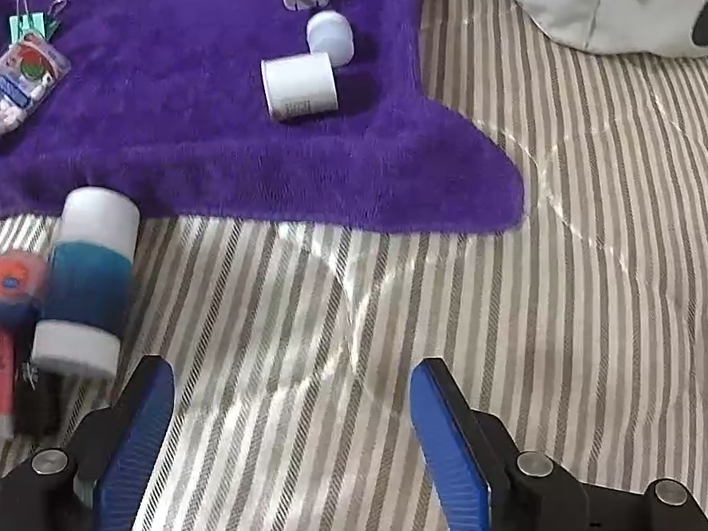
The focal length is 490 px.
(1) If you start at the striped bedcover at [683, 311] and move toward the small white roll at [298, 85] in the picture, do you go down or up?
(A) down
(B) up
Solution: B
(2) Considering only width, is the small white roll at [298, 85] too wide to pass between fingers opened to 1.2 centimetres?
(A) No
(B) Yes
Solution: B
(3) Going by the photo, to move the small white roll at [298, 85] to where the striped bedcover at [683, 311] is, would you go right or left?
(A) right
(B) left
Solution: A
